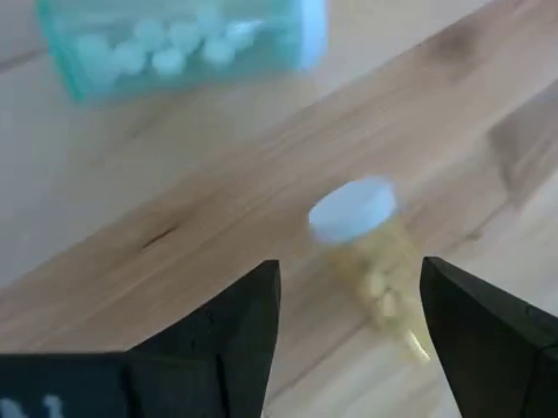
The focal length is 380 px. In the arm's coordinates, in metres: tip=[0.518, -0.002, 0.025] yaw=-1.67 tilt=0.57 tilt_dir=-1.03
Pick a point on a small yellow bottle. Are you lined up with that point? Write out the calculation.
Small yellow bottle: pixel (370, 252)
Spot straight below the gripper: (315, 262)
Gap right in the image ≈ 0.021 m
Gap up in the image ≈ 0.002 m
Image right, in the arm's axes = (cos(yaw), sin(yaw)) = (cos(-1.67), sin(-1.67)) = (-0.099, -0.995)
Image up, in the arm's axes = (-sin(yaw), cos(yaw)) = (0.995, -0.099)
Move = gap right × image right + gap up × image up = 0.021 × (-0.099, -0.995) + 0.002 × (0.995, -0.099) = (0.000, -0.021) m
New position = tip + move = (0.518, -0.002) + (0.000, -0.021) = (0.518, -0.023) m
Distance to move = √(0.000² + (-0.021)²) = 0.021 m
Lined up (within 0.02 m)? 0.021 ≥ 0.02, so no
